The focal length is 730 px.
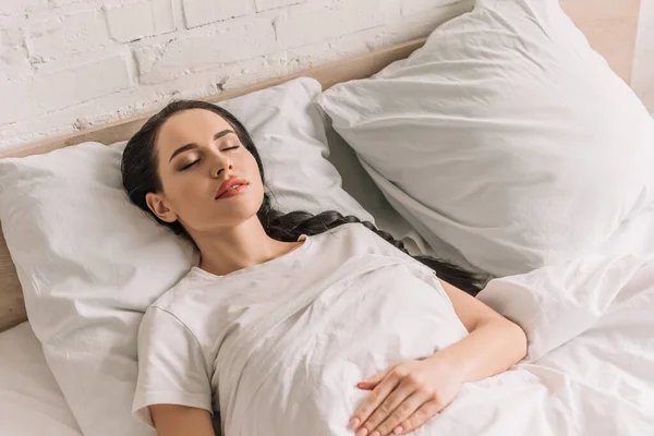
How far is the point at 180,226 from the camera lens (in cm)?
119

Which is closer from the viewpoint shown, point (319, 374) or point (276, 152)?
point (319, 374)

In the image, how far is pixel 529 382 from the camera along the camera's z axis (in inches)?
39.1

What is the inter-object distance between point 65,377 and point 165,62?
0.59 metres

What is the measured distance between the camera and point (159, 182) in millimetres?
1134

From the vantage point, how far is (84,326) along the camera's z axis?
1.06 m

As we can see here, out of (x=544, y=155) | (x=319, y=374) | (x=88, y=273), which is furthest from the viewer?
(x=544, y=155)

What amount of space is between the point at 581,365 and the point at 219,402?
0.51m

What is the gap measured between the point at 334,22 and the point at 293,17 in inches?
4.0

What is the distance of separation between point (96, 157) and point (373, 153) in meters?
0.51

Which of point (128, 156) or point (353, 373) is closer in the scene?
point (353, 373)

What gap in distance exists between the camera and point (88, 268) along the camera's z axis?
3.55 ft

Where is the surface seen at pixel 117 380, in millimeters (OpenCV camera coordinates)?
(-290, 225, 1013)

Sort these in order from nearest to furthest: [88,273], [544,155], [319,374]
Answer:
[319,374] → [88,273] → [544,155]

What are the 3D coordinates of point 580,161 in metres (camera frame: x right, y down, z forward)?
(0.45, -0.10, 1.30)

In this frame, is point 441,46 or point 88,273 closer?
point 88,273

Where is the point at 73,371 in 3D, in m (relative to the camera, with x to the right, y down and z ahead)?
(-0.36, 0.22, 1.03)

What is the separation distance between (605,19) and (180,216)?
1.21 metres

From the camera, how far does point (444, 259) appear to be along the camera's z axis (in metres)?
1.37

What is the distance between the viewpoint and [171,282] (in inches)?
44.2

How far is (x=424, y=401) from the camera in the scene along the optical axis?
911 millimetres

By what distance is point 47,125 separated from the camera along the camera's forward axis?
1.25 meters

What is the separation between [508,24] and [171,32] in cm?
66
